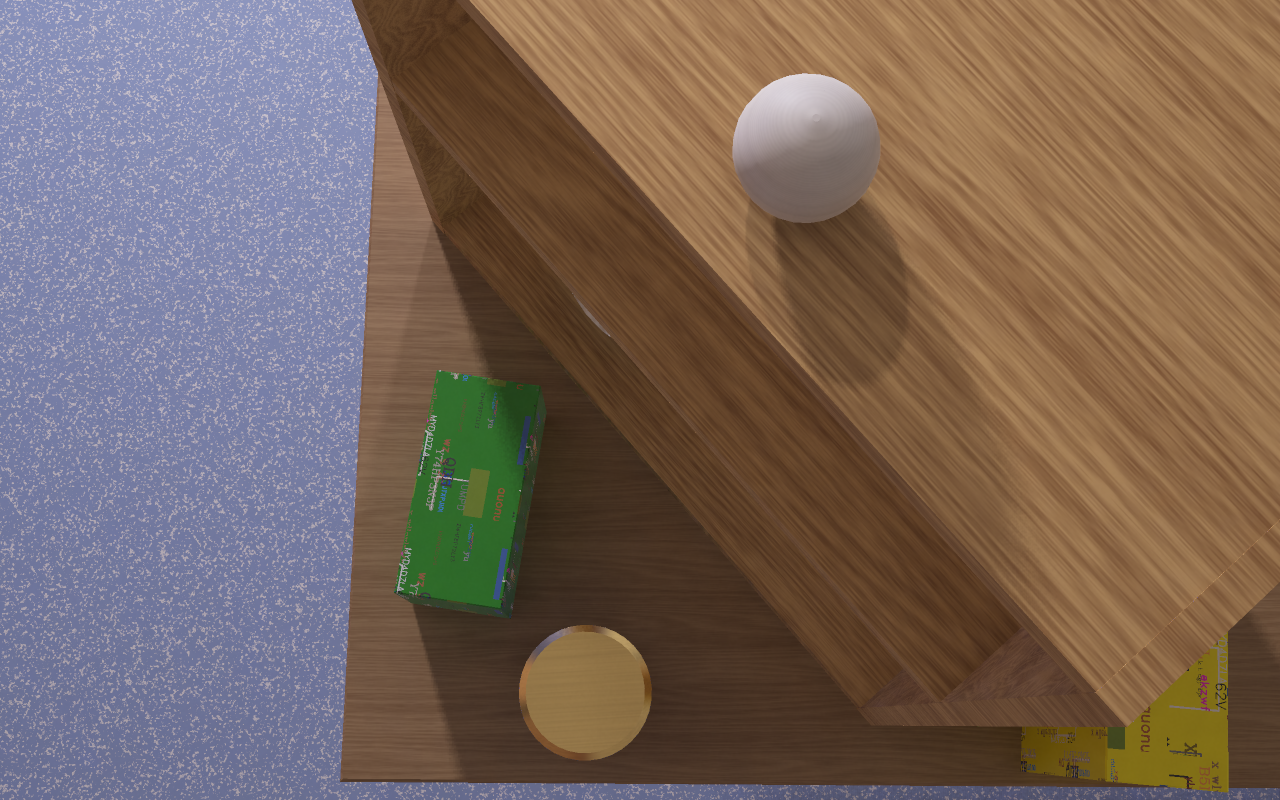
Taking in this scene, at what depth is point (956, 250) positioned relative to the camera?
0.475m

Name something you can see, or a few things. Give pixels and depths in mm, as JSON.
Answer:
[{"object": "ball", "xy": [806, 148], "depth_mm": 433}, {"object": "can", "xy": [585, 692], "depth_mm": 776}]

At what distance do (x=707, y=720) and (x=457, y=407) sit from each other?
0.825 feet

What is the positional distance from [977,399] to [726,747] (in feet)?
1.546

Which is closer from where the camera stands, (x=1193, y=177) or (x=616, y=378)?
(x=1193, y=177)

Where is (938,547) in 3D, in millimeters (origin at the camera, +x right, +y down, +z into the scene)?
(143, 71, 673)

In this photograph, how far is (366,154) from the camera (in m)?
1.632

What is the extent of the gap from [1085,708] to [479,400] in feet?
1.532

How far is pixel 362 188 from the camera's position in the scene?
1.622 meters

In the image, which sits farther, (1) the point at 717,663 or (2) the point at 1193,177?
(1) the point at 717,663

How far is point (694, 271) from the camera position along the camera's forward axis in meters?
0.702

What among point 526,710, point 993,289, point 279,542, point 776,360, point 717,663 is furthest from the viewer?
point 279,542

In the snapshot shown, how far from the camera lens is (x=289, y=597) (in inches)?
59.65

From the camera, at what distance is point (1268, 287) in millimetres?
474

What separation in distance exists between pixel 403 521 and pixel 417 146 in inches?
9.70

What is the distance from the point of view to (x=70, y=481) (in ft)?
5.052

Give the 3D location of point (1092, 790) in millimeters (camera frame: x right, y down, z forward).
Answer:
(479, 413, 1483)

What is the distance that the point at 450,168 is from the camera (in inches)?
34.13
